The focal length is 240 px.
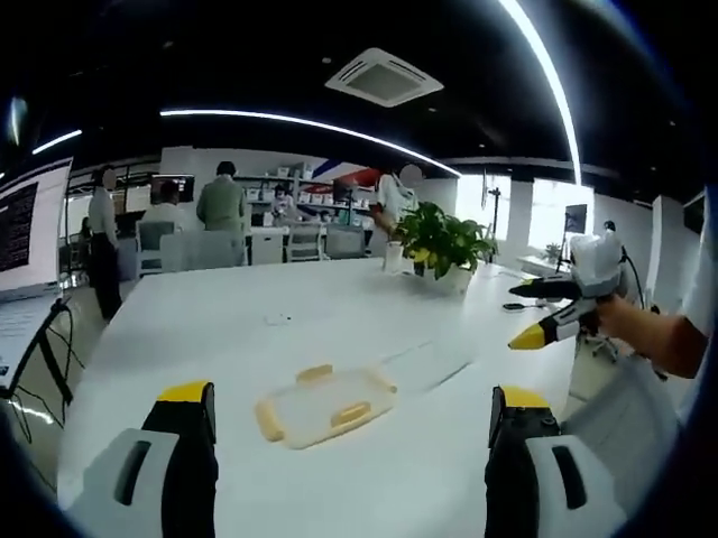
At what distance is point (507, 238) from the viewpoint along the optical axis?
15.936 ft

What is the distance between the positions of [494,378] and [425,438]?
210 millimetres

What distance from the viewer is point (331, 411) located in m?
0.291

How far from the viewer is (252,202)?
196.93 inches

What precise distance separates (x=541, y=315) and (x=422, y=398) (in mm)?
686

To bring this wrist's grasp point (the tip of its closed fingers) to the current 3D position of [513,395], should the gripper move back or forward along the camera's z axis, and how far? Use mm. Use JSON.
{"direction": "back", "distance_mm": 40}

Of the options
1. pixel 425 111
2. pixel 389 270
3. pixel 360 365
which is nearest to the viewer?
pixel 360 365

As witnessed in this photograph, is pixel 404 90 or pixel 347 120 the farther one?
pixel 347 120

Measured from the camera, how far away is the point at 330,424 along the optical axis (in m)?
0.245

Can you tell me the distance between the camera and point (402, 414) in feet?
0.958

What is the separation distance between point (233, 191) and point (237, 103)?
2175 millimetres

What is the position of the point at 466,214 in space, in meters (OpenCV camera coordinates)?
(3.074, -1.751, 5.845)

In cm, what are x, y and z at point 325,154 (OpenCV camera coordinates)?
(-73.7, -325.8, 560.2)

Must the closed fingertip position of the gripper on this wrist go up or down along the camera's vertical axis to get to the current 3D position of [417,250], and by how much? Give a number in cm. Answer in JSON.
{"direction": "up", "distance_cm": 14.6}

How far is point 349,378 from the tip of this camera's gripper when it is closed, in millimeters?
270

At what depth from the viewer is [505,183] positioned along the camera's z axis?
4759 mm

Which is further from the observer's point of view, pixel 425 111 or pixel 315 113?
pixel 315 113

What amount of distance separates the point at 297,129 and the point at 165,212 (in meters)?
4.227

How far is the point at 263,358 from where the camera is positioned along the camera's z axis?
0.395m

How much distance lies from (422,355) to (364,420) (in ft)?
0.714

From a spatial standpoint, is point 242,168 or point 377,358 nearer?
point 377,358

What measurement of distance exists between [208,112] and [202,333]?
4415 mm

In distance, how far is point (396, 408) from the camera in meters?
0.304

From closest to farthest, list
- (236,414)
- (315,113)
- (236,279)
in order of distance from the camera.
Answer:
(236,414) → (236,279) → (315,113)

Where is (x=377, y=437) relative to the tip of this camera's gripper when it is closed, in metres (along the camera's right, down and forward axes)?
(0.032, 0.150, 0.125)

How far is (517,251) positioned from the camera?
15.253ft

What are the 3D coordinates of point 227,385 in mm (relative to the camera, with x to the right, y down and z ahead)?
(-199, 167, 307)
